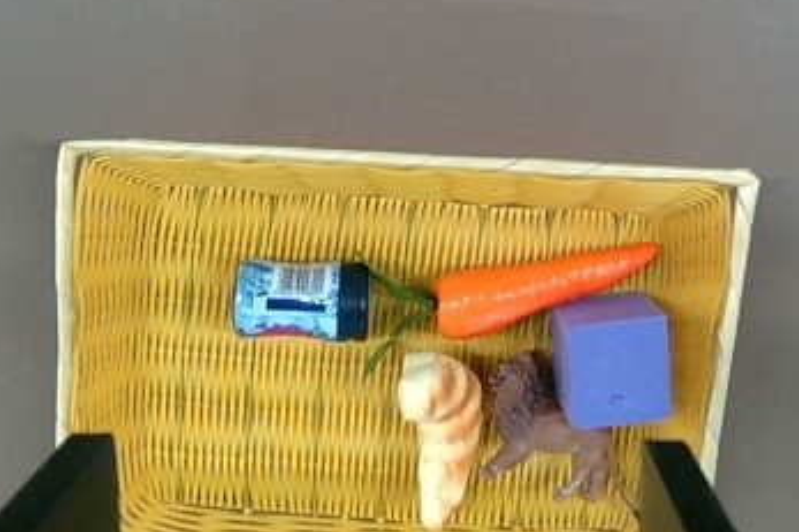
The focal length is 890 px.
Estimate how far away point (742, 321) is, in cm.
57.0
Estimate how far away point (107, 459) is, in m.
0.147
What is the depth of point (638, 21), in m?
0.547
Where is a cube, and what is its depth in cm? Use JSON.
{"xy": [613, 362], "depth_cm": 51.3}
